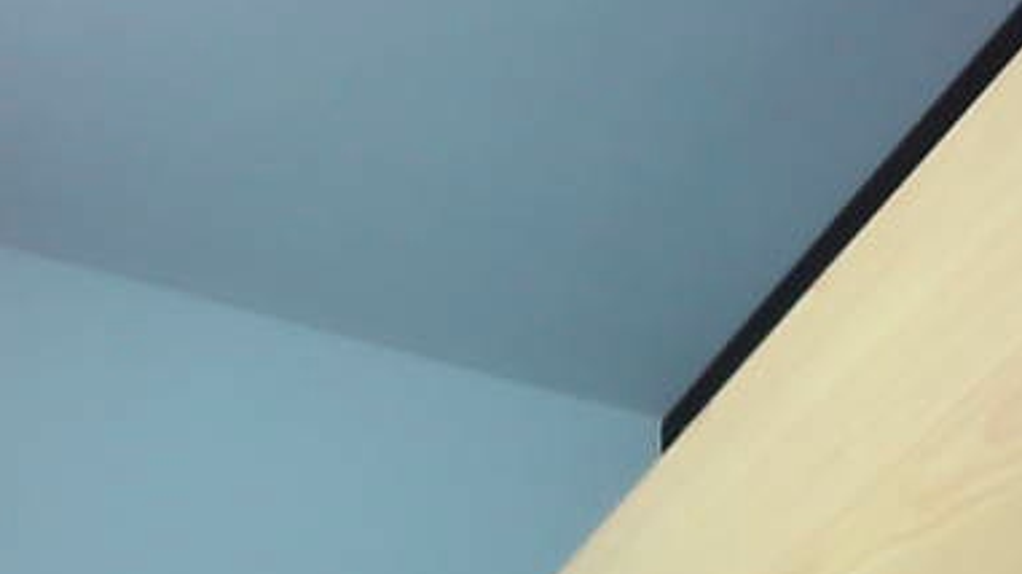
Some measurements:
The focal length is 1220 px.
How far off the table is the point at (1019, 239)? 0.0 cm
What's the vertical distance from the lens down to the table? 34.3 cm
